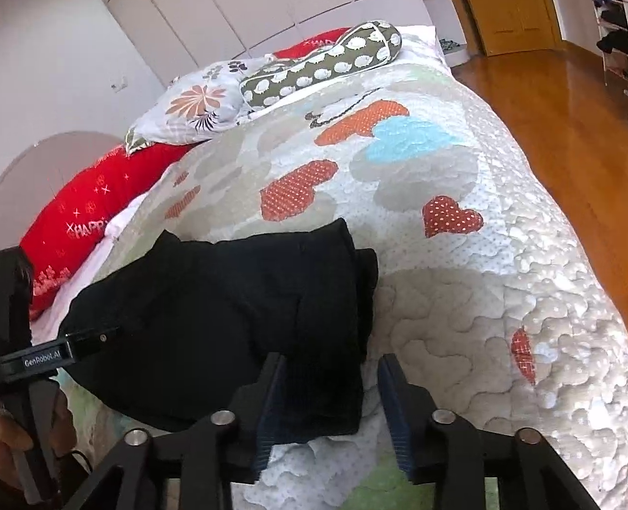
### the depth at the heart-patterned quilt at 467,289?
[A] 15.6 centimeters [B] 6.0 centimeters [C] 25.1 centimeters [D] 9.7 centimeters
A

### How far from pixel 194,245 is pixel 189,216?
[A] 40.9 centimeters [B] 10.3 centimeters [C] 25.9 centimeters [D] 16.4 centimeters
D

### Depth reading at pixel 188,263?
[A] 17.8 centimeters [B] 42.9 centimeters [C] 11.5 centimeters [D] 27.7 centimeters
D

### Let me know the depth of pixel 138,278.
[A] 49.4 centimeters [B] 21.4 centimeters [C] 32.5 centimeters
C

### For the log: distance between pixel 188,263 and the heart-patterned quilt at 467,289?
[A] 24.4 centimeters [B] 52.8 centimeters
A

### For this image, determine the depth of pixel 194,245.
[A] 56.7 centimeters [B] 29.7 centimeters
B

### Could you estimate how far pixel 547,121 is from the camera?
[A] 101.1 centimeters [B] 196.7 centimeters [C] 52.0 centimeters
A

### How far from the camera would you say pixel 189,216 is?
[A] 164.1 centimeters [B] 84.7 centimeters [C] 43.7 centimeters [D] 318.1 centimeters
C

